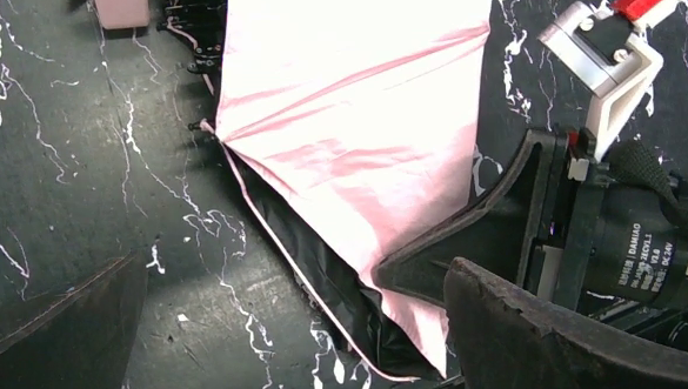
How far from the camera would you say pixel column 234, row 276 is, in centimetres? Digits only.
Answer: 28.1
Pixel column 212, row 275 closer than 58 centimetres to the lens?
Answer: Yes
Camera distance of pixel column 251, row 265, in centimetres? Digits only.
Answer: 28.4
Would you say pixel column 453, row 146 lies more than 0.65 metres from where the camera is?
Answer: No
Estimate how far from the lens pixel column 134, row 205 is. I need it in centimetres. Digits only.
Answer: 26.0
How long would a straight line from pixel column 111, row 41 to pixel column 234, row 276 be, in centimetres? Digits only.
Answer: 14.2
